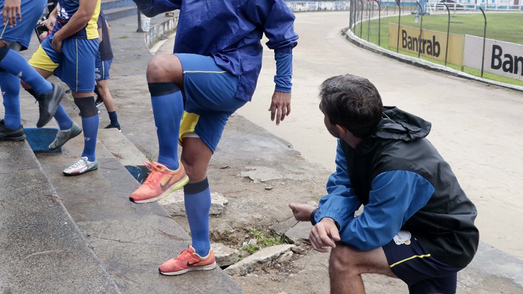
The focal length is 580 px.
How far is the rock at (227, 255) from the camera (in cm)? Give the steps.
Edges: (214, 255), (239, 255)
Physical span ~ 17.1 cm
Span in pixels = 239 - 214 = 25 px
Depth = focal length * physical span / span in pixels = 580 * 17.1 / 25 = 396.7 cm
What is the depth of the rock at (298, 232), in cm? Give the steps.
Edges: (284, 233), (309, 233)
Physical span ~ 19.5 cm
Span in pixels = 309 - 284 = 25 px
Depth = focal length * physical span / span in pixels = 580 * 19.5 / 25 = 452.4 cm
